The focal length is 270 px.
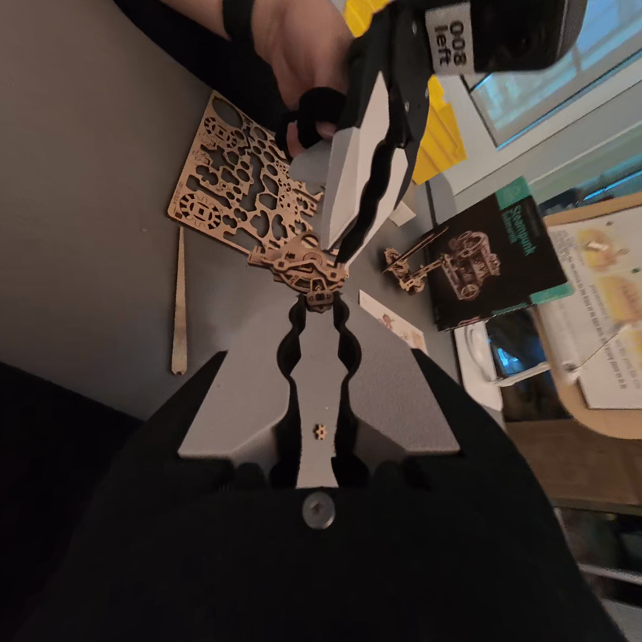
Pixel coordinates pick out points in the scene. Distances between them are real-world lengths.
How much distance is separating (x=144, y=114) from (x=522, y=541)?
0.304 m

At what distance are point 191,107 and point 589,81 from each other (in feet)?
12.414

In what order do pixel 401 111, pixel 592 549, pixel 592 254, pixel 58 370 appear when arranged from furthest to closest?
pixel 592 549
pixel 592 254
pixel 401 111
pixel 58 370

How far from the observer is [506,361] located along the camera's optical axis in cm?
296.8

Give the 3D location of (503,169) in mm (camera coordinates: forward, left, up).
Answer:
(2976, -1995, 1661)

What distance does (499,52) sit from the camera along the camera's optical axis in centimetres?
16.0

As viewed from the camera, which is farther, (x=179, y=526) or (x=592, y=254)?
(x=592, y=254)

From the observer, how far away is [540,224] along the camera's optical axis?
1.202ft

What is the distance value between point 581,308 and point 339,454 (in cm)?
39.4

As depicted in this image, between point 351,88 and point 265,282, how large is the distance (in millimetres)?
144

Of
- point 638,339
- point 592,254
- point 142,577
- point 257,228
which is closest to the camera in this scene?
point 142,577

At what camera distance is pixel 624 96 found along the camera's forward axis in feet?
7.670

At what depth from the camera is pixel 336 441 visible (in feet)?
0.767

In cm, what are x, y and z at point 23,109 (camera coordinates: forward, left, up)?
(15.7, 16.9, 12.0)

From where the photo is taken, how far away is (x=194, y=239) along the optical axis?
20.4 cm

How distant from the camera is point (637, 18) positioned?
6.694 ft

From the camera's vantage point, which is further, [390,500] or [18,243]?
[18,243]

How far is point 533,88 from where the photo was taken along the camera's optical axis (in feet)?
8.036

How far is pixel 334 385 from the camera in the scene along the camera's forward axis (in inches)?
10.02

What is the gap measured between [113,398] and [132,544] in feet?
0.410

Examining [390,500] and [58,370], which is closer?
[390,500]

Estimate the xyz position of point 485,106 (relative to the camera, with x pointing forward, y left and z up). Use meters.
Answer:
(2.580, -1.563, 2.040)

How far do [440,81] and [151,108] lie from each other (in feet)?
10.217
